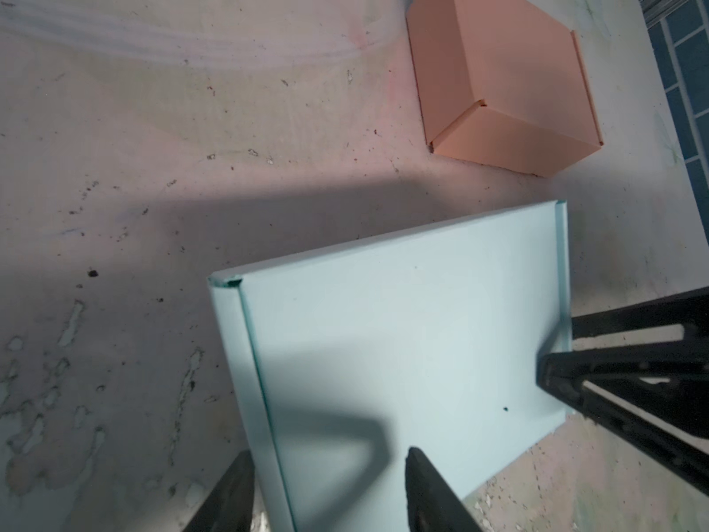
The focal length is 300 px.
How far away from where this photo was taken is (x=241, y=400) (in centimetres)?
7.4

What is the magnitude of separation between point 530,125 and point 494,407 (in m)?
0.177

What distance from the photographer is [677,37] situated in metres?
0.611

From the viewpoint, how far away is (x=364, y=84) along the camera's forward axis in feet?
0.681

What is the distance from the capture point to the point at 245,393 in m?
0.075

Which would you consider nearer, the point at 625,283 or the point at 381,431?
the point at 381,431

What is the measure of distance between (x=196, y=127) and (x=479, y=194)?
0.654ft

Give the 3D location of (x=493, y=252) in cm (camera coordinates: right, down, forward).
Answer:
(5.5, -0.4, 12.7)

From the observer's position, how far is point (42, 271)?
10.2 centimetres

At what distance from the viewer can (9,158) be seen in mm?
105

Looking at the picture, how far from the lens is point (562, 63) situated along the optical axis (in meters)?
0.260

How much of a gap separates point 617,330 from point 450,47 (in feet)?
0.589

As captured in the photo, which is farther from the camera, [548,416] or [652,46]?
[652,46]

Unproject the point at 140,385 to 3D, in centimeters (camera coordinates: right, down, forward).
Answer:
(-8.5, 4.4, 10.9)

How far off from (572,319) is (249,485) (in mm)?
176

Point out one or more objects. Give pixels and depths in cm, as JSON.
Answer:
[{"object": "closed orange box", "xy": [504, 91], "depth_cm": 20.6}]

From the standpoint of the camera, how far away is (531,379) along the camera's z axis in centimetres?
14.0
